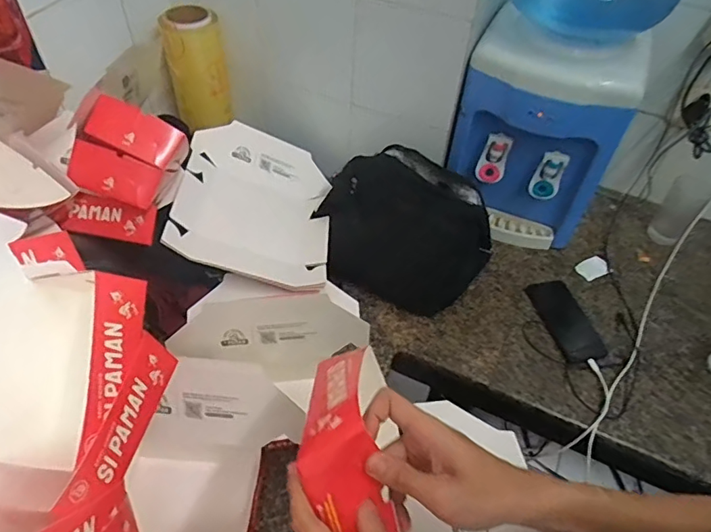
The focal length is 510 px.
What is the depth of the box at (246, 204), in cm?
95.3
